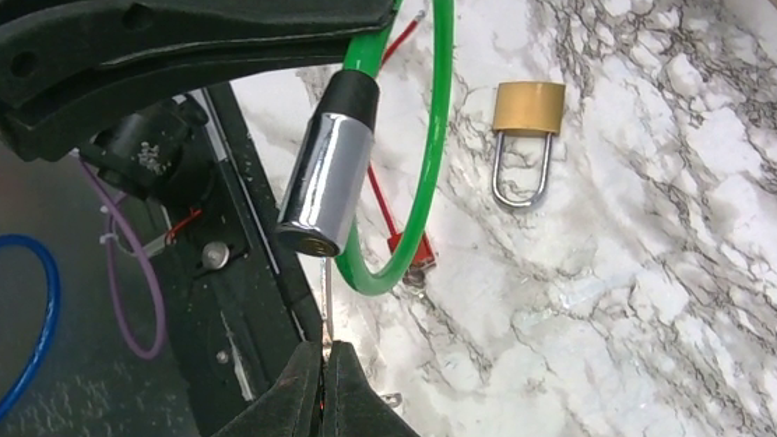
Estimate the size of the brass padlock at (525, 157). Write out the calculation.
Actual size ≈ 11.1 cm
Endpoints: (522, 208), (530, 81)
Size in pixels = √((530 − 522)² + (208 − 81)²) = 127 px
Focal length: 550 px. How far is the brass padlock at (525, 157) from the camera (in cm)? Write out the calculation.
Distance from the camera = focal length × actual size ÷ size in pixels = 550 × 11.1 ÷ 127 = 48.1 cm
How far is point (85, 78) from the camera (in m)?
0.164
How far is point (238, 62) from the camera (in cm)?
18.0
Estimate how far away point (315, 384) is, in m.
0.108
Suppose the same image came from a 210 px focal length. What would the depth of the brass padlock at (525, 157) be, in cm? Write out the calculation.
Distance from the camera = focal length × actual size ÷ size in pixels = 210 × 11.1 ÷ 127 = 18.4 cm
